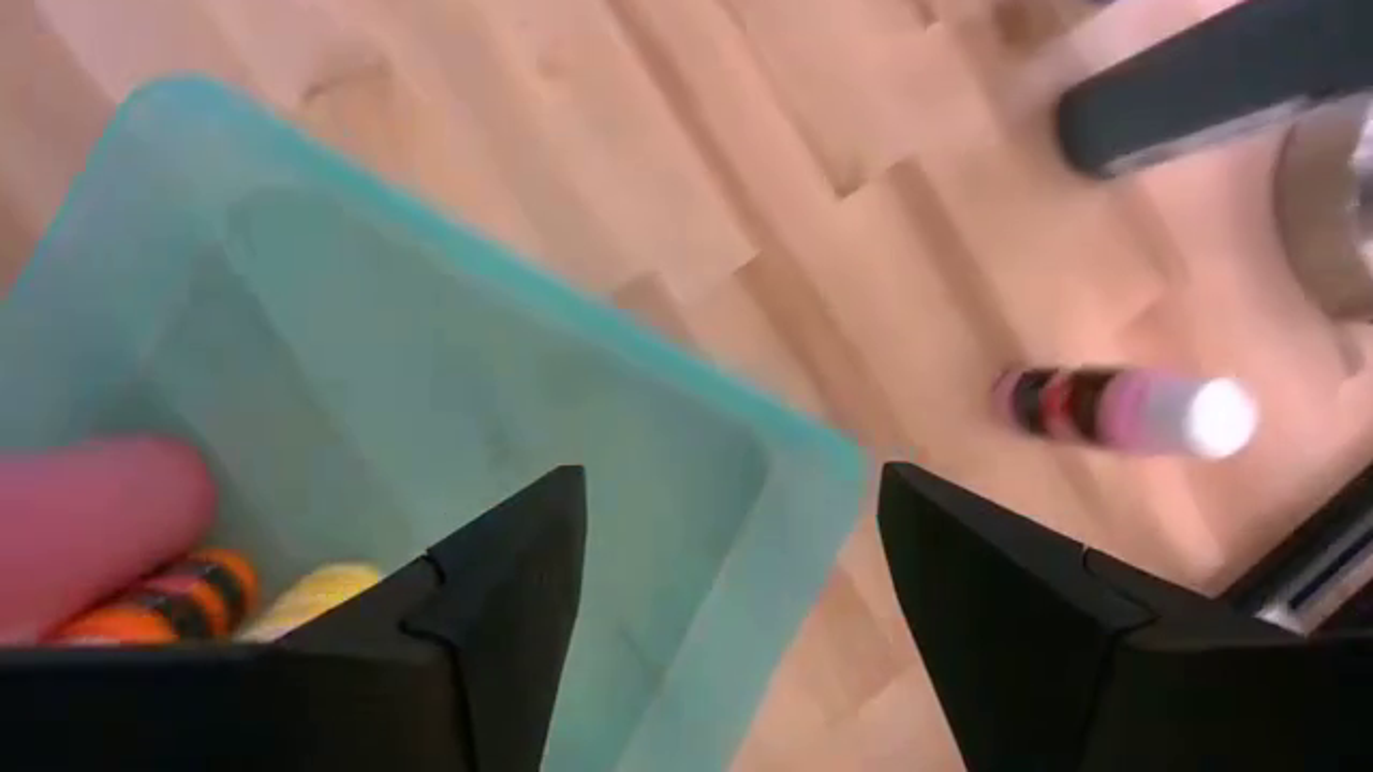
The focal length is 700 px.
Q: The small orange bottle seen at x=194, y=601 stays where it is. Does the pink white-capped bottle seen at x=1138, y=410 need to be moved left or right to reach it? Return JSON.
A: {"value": "left"}
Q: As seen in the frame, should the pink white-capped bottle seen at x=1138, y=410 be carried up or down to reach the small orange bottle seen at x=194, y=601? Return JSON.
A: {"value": "down"}
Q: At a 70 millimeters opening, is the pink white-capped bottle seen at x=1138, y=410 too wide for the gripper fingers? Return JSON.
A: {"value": false}
